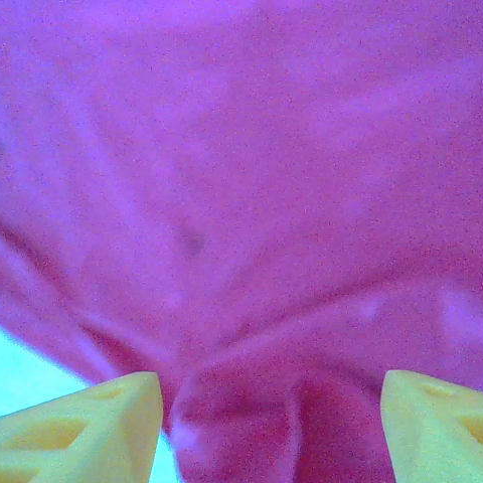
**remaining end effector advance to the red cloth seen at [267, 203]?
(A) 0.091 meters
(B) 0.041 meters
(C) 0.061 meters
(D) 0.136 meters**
D

